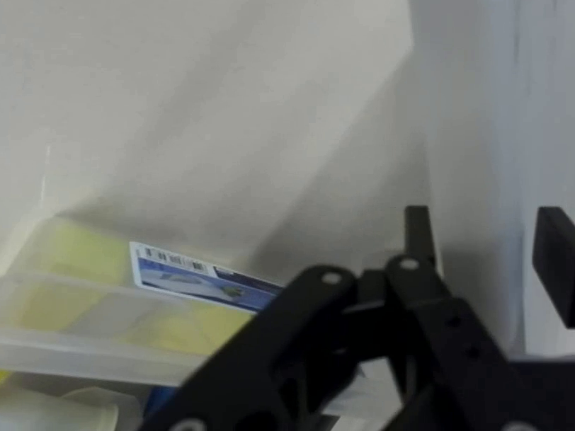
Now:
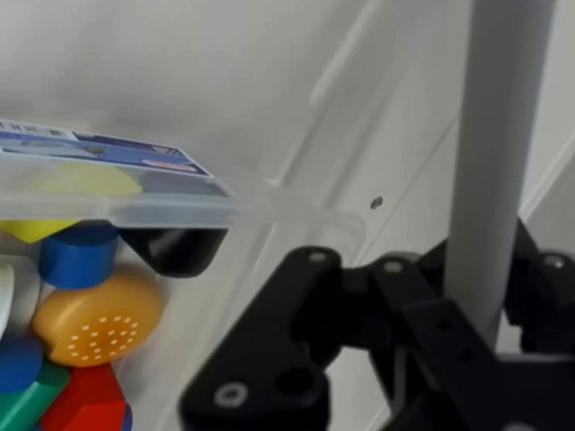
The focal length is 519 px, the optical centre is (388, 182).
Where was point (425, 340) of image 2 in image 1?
on the gripper
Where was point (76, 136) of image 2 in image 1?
[216, 272]
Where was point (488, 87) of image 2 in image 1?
moved
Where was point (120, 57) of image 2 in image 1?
[276, 194]
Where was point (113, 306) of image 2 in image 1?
out of view
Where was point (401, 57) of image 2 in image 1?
hidden
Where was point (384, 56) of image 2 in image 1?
hidden
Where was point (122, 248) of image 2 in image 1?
hidden
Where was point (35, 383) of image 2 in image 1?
out of view
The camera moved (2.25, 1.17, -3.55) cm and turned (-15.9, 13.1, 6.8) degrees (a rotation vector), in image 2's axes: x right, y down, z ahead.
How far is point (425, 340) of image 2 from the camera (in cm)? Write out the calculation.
In image 1: it moves with the camera, so can't triangulate
Estimated depth ≈ 9.4 cm
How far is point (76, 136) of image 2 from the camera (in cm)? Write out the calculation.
In image 1: (216, 272)
Lens distortion: small
Corrected for the turn = (216, 272) rotated by (15.9, -13.1, -6.8) degrees = (79, 158)
Disparity in y = 158 - 136 = 22 px
Pixels from centre = 158 - 182 = -24 px
Depth = (focal length * move down - pixels from centre * move ahead) / disparity = (519 * 1.17 - (-24) * (-3.55)) / 22 = (607.23 - 85.2) / 22 = 522.03 / 22 = 23.7 cm
